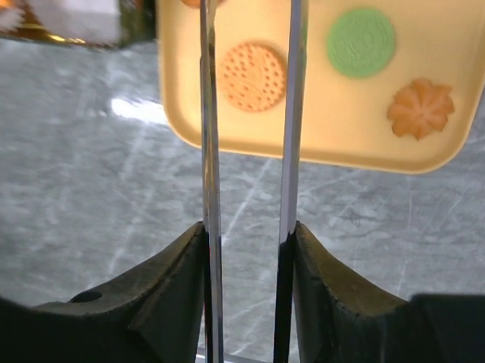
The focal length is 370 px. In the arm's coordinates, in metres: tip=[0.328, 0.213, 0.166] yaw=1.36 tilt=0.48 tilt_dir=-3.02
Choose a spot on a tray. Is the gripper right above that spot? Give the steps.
Tray: at (446, 10)
Spot straight below the gripper: (290, 132)
Gap right in the picture ~ 0.098 m
Gap up in the picture ~ 0.086 m
Picture right, in the arm's axes = (cos(yaw), sin(yaw)) = (cos(1.36), sin(1.36)) = (0.209, 0.978)
Picture up, in the arm's axes = (-sin(yaw), cos(yaw)) = (-0.978, 0.209)
Move = gap right * picture right + gap up * picture up = 0.098 * (0.209, 0.978) + 0.086 * (-0.978, 0.209) = (-0.064, 0.114) m
Target = tip + move = (0.328, 0.213) + (-0.064, 0.114) = (0.264, 0.327) m
Length of the move = sqrt((-0.064)**2 + 0.114**2) = 0.131 m
Lined up (within 0.02 m)? 0.131 >= 0.02, so no
